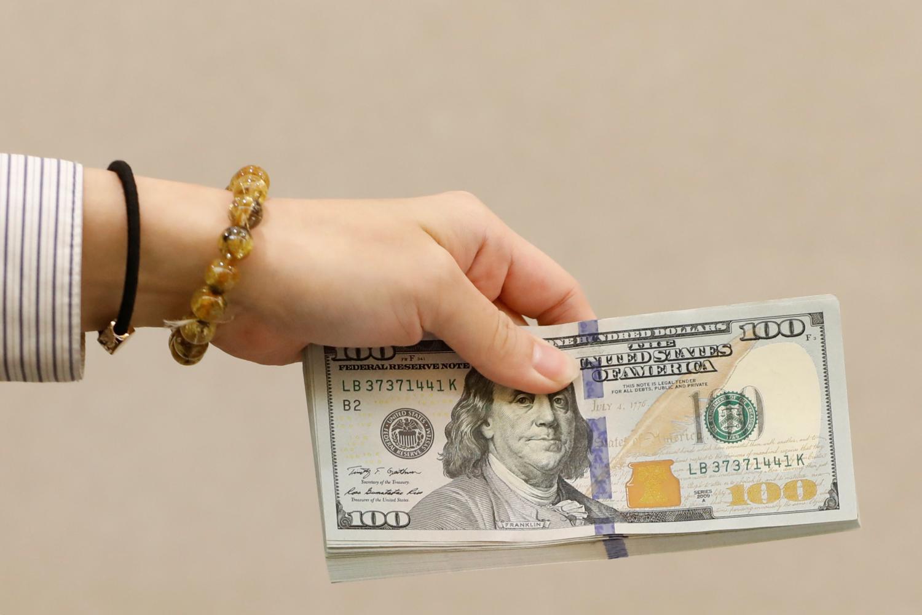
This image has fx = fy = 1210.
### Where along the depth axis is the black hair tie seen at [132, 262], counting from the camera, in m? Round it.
0.33 m

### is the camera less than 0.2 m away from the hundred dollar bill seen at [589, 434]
no

